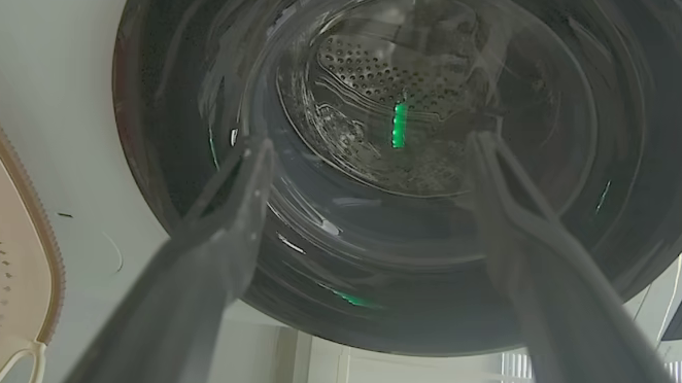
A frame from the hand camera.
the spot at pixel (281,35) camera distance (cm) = 41.0
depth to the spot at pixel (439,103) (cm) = 47.0
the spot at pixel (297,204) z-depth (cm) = 53.7
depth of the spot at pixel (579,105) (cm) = 39.4
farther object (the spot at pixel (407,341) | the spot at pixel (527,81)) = spot at pixel (407,341)
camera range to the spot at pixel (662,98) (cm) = 34.7
